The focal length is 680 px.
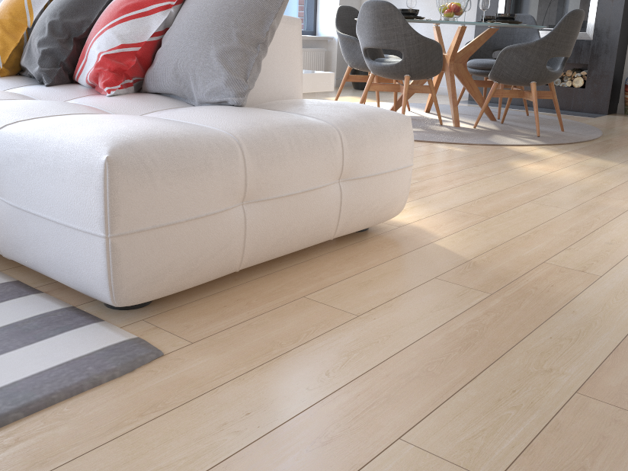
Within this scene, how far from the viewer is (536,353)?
59.5 inches

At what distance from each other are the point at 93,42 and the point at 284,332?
1.41 m

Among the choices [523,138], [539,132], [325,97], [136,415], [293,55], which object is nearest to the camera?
[136,415]

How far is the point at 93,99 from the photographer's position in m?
2.22

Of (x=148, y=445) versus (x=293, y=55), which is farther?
(x=293, y=55)

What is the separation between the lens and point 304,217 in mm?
1954

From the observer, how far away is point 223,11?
2.13m

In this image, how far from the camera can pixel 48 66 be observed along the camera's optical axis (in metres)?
2.51

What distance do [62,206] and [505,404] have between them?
103 cm

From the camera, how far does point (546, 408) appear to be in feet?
4.23

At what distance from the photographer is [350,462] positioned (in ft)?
3.65

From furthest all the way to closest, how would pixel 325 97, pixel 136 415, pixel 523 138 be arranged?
1. pixel 325 97
2. pixel 523 138
3. pixel 136 415

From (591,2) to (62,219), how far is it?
6.18 meters

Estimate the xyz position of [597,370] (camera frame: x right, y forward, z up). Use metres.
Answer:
(0.61, 1.44, -0.29)

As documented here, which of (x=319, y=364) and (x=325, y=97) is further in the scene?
(x=325, y=97)

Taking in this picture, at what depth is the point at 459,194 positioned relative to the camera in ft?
9.77

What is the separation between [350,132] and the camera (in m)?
2.06

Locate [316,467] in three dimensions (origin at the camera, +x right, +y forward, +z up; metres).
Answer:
(0.00, 1.10, -0.37)

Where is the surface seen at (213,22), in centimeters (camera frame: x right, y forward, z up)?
(-32, 213, 67)

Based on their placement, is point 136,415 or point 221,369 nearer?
point 136,415

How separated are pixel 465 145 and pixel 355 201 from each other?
2.40 m

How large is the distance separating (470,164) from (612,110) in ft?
11.9

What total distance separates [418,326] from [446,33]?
6714 millimetres
